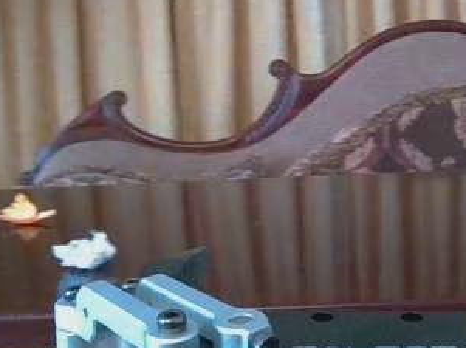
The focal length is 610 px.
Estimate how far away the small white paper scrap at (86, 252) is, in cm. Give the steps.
Actual size ≈ 4.4 cm
Endpoints: (60, 262), (111, 243)
Size in the image = √((111 - 60)² + (262 - 243)²) = 54 px
Depth = focal length × actual size / size in the image = 610 × 4.4 / 54 = 49.7 cm
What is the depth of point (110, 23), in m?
2.549
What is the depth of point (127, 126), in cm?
204.5
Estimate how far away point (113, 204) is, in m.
0.728
